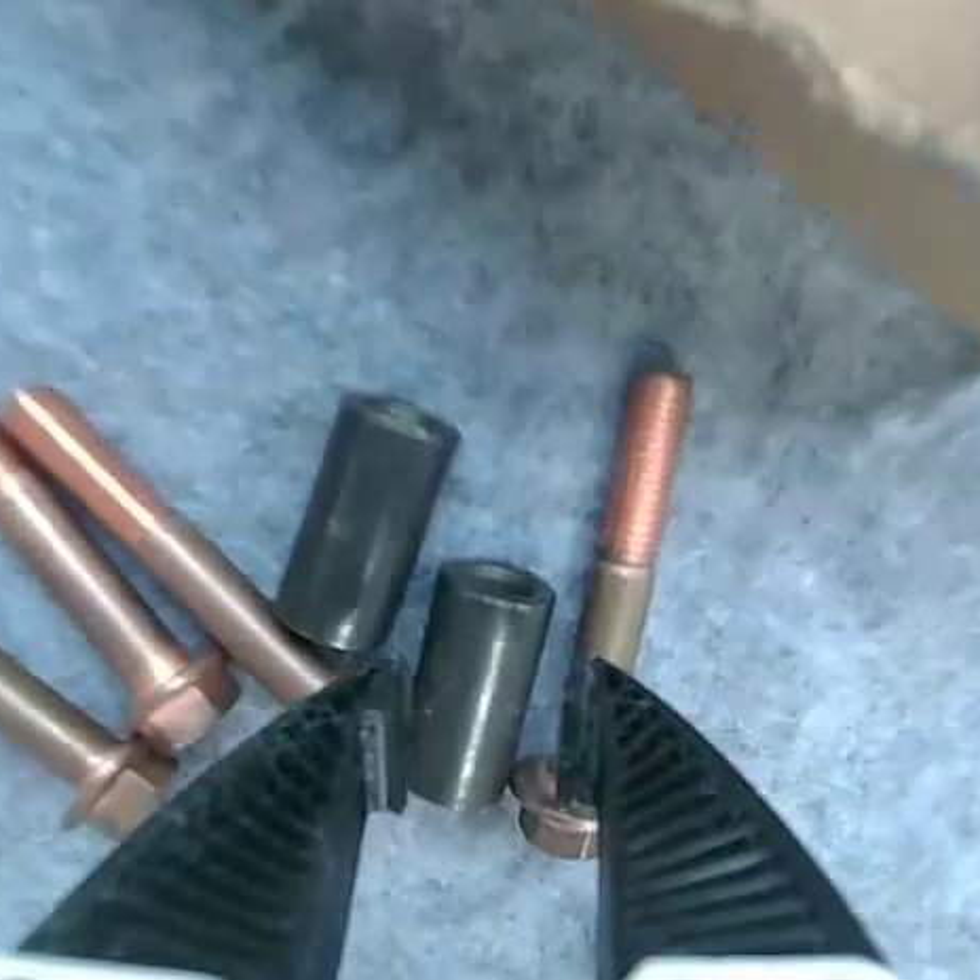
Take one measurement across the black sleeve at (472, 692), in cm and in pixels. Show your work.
Real span ≈ 3.7 cm
Endpoints: (448, 807), (501, 562)
Span in pixels = √((501 - 448)² + (807 - 562)²) = 251 px
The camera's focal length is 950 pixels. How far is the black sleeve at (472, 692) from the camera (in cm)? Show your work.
Depth = focal length × real span / span in pixels = 950 × 3.7 / 251 = 14.0 cm
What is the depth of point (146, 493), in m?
0.145
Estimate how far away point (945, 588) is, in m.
0.148
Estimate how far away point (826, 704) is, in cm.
15.4
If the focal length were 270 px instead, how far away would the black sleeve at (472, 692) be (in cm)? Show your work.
Depth = focal length × real span / span in pixels = 270 × 3.7 / 251 = 4.0 cm
